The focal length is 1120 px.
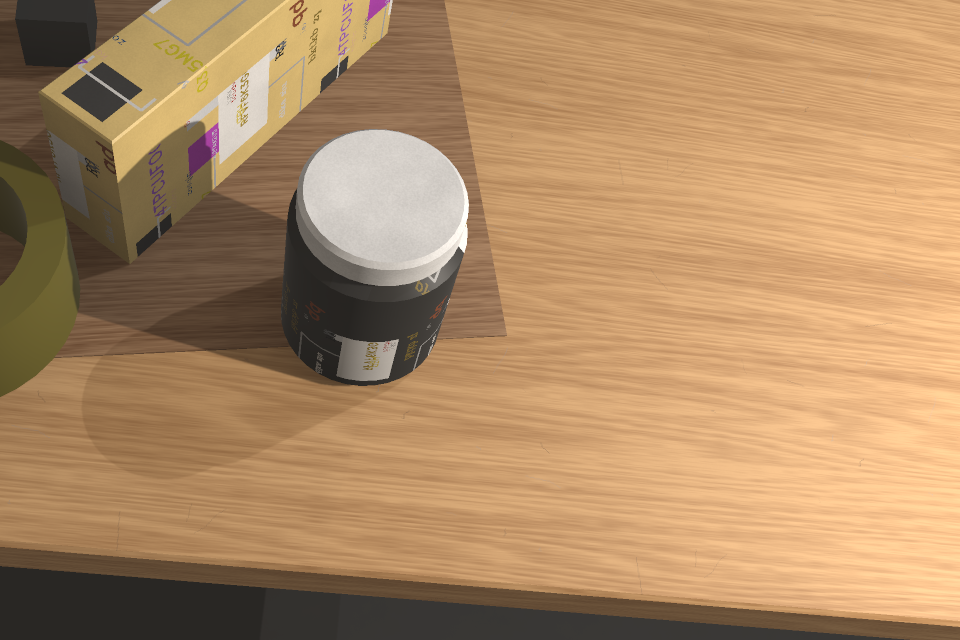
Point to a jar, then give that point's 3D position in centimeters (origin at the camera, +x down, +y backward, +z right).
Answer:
(371,255), at (-2.3, -40.2, -3.9)

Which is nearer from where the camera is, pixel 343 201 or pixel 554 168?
pixel 343 201

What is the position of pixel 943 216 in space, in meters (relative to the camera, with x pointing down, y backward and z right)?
(-0.055, -0.598, 0.246)

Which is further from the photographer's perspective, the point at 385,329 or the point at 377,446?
the point at 377,446

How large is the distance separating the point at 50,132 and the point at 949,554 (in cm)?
42.1

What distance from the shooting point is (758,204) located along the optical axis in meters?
0.577

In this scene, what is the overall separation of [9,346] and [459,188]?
18.1 cm

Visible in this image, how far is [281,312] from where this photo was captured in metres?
0.482

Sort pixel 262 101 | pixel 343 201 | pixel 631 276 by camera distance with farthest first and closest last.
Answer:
pixel 631 276
pixel 262 101
pixel 343 201

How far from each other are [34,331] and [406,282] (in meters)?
0.148

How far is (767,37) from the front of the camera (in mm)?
641

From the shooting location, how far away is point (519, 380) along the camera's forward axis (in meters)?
0.500

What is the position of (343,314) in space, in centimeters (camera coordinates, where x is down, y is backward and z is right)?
(-0.2, -42.8, -5.2)

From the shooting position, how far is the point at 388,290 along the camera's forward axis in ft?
1.366

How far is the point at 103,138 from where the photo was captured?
1.378 feet

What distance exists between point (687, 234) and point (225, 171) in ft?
0.741

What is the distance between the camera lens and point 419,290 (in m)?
0.421

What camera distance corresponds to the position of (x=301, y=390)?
0.478m
